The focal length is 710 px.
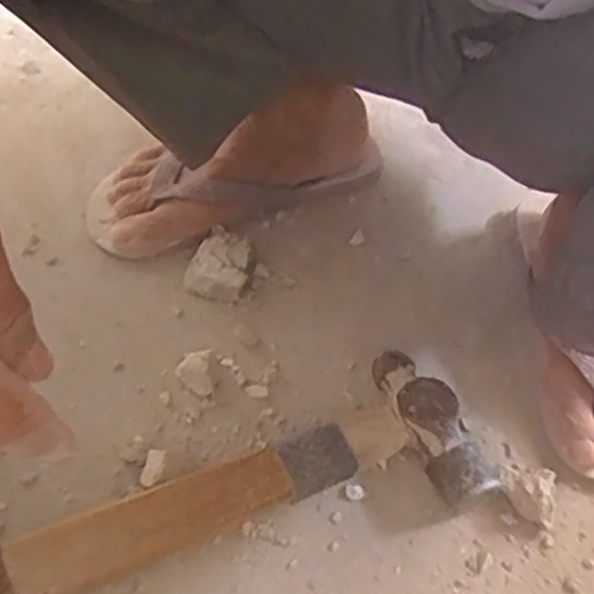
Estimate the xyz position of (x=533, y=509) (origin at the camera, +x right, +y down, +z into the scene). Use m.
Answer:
(0.139, 0.125, 0.415)

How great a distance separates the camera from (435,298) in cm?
53.6

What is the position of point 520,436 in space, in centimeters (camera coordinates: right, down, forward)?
(14.5, 9.2, 46.3)

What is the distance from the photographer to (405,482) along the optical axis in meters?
0.43

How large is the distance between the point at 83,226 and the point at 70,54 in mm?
176

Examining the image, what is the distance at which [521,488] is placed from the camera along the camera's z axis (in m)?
0.42

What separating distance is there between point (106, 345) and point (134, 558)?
0.17 m

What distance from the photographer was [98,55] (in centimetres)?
40.1

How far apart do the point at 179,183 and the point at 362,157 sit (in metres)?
0.16

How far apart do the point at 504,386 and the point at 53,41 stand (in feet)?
1.15

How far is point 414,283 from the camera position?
1.786 ft

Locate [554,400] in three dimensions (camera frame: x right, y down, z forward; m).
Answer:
(0.164, 0.067, 0.458)

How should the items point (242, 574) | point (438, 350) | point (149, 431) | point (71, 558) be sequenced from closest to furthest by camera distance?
point (71, 558), point (242, 574), point (149, 431), point (438, 350)

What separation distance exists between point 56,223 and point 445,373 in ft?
1.02

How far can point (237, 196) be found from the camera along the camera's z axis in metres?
0.54

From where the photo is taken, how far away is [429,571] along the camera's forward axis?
402 millimetres

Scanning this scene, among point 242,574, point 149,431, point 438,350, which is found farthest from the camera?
point 438,350

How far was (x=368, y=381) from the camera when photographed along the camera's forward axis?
0.48 m

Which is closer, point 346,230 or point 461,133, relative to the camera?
point 461,133

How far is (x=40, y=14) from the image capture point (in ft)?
1.20

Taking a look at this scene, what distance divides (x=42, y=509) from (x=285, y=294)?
8.91 inches

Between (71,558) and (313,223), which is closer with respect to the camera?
(71,558)

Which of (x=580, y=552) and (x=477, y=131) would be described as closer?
(x=580, y=552)
